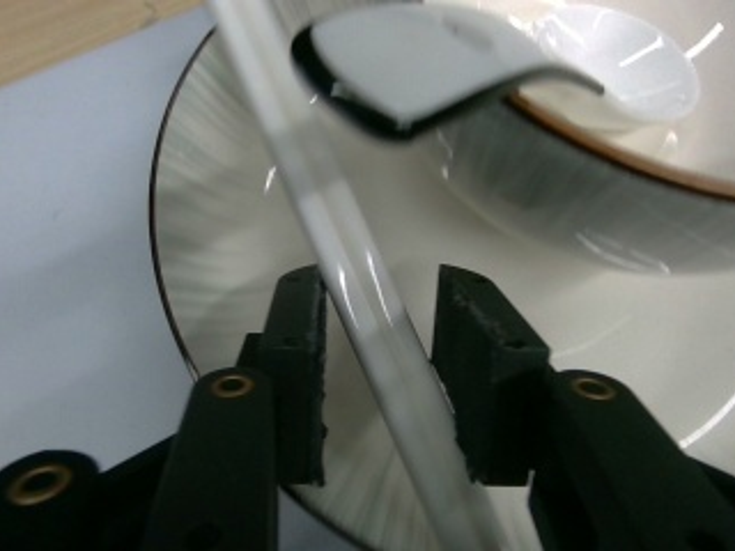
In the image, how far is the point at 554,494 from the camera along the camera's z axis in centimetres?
6.8

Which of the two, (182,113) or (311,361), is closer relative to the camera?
(311,361)

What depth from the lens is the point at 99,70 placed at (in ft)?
0.519

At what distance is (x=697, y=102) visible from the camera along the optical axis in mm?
131

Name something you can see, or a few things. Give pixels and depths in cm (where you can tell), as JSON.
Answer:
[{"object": "white spoon", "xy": [412, 70], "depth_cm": 5.0}, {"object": "long clear stick", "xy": [368, 320]}]

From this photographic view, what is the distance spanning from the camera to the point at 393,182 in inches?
5.58

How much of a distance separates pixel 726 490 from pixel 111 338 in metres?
0.130

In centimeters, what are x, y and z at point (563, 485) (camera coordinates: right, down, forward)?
(2.5, 2.7, 6.5)

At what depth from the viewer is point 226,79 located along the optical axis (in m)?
0.129

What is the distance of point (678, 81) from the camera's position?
0.130 m

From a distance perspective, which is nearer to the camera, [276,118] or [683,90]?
[276,118]

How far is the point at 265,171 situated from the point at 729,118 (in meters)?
0.119

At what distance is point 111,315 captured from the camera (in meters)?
0.131

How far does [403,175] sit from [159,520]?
0.113 meters

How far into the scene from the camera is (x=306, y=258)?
0.436ft

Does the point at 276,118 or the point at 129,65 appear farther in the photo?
the point at 129,65

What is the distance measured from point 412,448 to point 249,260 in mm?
66

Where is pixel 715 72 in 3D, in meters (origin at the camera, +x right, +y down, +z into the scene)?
(0.087, -0.051, 0.130)
